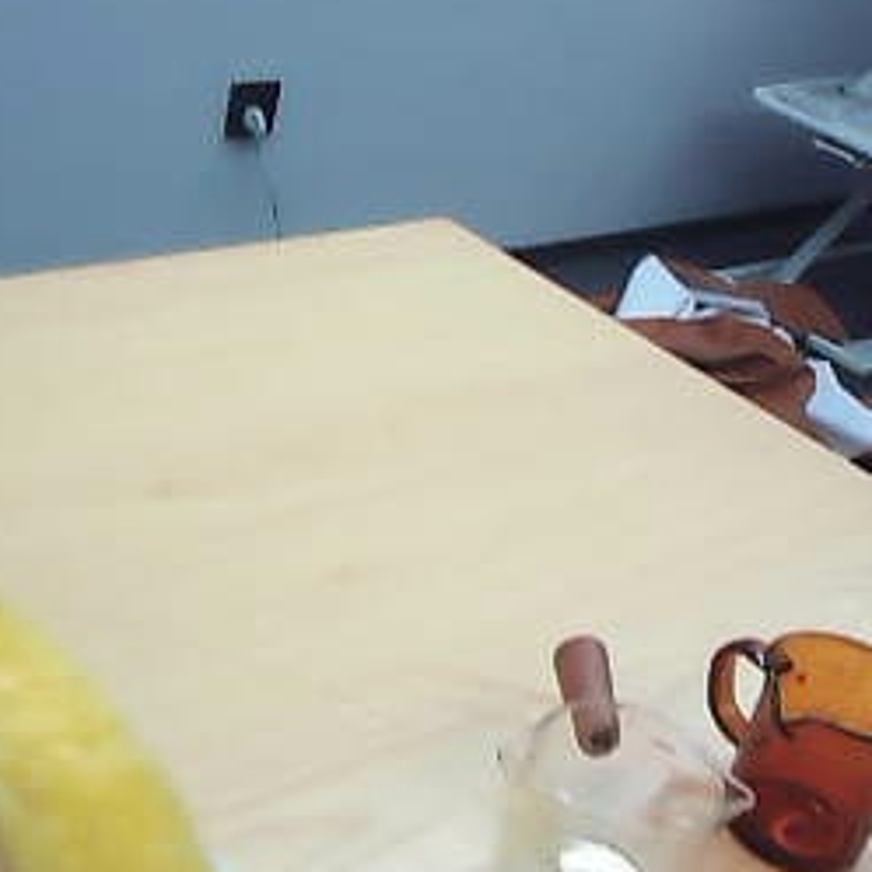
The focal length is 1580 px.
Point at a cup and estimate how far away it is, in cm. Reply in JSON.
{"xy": [838, 723], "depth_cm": 49.9}
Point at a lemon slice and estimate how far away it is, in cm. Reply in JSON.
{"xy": [68, 821], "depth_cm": 8.6}
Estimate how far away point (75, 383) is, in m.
0.70
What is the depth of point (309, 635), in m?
0.58
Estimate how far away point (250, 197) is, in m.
2.40
